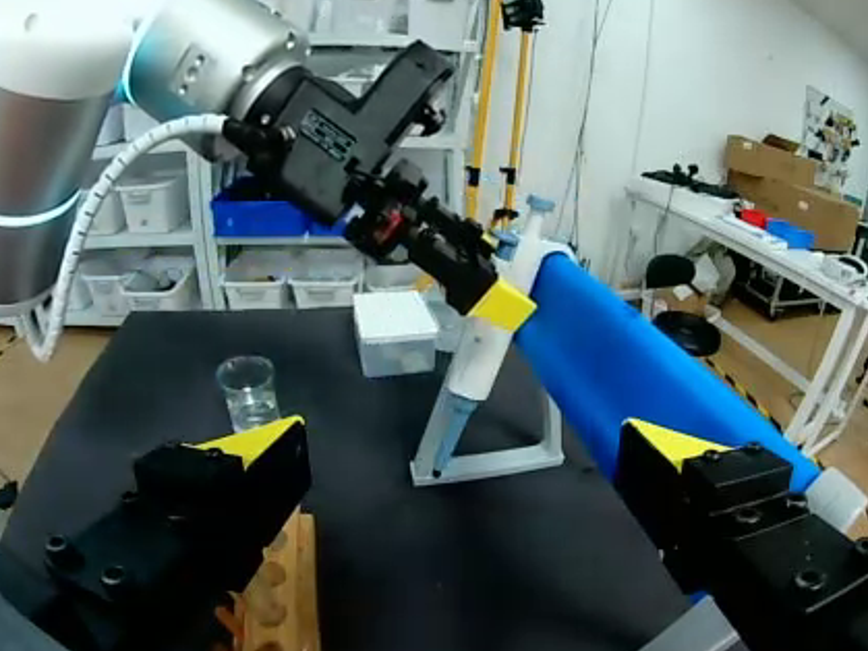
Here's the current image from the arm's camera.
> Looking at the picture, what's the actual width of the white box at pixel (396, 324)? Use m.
About 0.106 metres
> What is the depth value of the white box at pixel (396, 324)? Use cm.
About 58.0 centimetres
